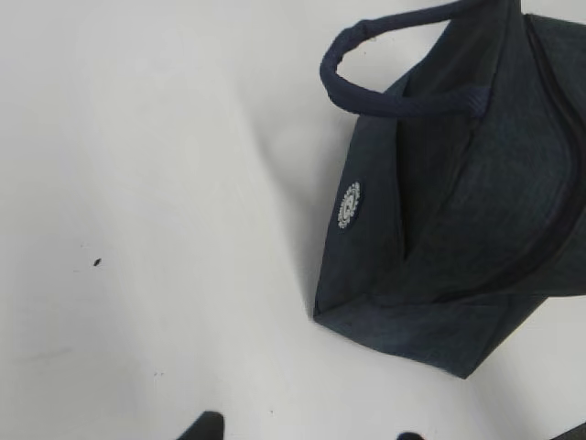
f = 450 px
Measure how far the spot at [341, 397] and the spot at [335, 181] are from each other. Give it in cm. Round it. 17 centimetres.
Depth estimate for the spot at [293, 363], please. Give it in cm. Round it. 32 centimetres.
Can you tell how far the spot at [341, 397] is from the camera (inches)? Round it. 12 inches.
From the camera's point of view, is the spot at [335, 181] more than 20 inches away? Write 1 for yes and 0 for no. 0
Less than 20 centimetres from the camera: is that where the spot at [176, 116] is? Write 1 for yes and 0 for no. 0
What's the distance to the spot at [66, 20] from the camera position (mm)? 406 millimetres.
